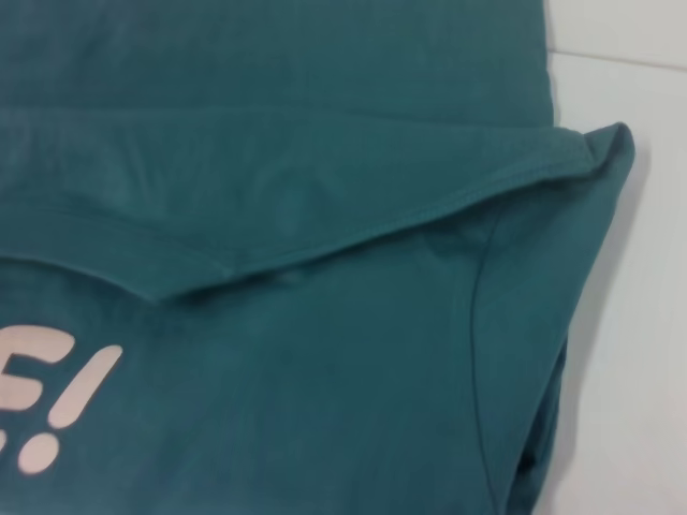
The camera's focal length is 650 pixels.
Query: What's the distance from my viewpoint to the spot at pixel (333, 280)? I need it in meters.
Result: about 0.248 meters
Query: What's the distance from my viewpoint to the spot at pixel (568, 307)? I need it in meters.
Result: about 0.234 meters
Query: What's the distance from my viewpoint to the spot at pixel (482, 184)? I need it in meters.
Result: about 0.248 meters
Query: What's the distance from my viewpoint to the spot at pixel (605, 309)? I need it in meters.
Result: about 0.247 meters
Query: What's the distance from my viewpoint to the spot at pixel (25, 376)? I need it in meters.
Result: about 0.243 meters
